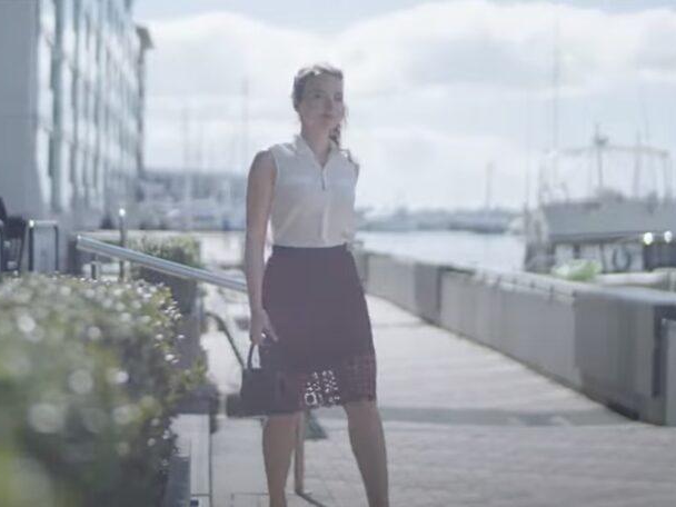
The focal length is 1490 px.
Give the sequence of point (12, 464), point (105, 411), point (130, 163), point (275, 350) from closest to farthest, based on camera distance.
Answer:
point (12, 464) → point (105, 411) → point (275, 350) → point (130, 163)

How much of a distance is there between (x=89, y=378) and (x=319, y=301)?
3.04 metres

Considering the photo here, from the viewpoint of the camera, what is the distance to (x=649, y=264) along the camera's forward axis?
4210cm

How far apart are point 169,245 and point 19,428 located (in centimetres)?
862

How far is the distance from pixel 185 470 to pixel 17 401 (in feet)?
12.4

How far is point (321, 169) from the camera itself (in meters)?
5.60

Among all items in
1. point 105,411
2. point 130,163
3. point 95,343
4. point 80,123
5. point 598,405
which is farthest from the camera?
point 130,163

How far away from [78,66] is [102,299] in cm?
2717

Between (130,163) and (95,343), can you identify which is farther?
(130,163)

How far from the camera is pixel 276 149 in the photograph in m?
5.56

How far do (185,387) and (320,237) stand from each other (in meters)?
0.79

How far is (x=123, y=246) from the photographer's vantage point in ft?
32.2

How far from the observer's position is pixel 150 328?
397 cm

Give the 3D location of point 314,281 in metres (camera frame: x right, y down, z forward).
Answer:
(-0.09, 0.10, 5.49)

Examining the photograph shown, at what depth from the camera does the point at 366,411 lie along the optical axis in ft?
18.1

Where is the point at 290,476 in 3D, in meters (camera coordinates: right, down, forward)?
(-0.25, 1.20, 7.97)

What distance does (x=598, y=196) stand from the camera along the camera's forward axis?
56381mm

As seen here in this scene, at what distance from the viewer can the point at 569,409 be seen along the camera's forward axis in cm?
1255

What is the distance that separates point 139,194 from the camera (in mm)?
70827

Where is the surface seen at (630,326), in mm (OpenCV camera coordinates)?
(2347, 584, 12034)

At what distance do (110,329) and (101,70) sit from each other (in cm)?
3478

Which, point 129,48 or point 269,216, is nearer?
point 269,216

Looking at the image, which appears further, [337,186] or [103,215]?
[103,215]
